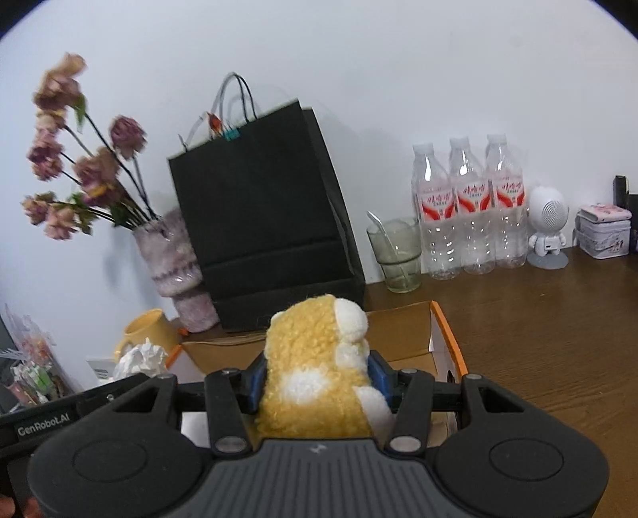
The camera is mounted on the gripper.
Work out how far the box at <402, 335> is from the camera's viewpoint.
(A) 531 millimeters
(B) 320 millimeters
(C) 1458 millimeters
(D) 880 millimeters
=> (B) 320 millimeters
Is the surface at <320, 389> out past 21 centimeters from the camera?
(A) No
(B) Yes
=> (A) No
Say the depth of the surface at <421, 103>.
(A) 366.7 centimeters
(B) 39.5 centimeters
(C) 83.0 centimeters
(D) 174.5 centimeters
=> (B) 39.5 centimeters
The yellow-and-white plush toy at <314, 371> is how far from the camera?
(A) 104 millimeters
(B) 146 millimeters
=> (A) 104 millimeters
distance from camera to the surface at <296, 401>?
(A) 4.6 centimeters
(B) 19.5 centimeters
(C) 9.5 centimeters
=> (C) 9.5 centimeters
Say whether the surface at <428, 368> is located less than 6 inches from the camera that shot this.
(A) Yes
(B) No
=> (B) No
